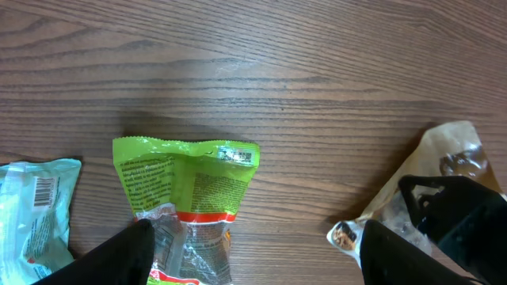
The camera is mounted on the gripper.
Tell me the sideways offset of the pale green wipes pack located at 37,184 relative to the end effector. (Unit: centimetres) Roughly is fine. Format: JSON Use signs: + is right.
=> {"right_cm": -19}
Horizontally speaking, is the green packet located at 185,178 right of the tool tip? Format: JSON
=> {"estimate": false}
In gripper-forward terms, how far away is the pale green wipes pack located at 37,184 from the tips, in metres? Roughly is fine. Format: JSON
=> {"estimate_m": 0.11}
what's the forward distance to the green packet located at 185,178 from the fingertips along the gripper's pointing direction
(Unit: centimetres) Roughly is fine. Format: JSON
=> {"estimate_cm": 13}
